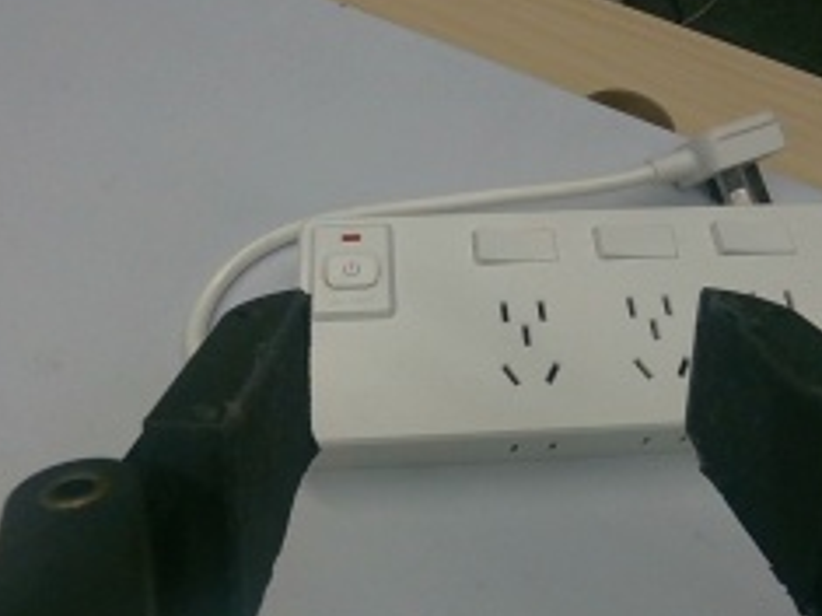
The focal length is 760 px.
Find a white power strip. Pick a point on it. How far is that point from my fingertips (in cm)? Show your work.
Where the fingertips would meet: at (492, 344), depth: about 11.2 cm
White power strip: at (501, 327), depth: about 25.7 cm
Ahead = object depth - fingertip depth = 25.7 - 11.2 = 14.5 cm
Right of the fingertips: about 1.5 cm
Down from the fingertips: about 0.3 cm
Straight-line distance = sqrt(ahead^2 + right^2 + down^2) = sqrt(14.5^2 + 1.5^2 + 0.3^2) = 14.6 cm
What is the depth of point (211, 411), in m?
0.071
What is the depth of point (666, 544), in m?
0.246
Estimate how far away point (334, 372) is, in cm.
24.8
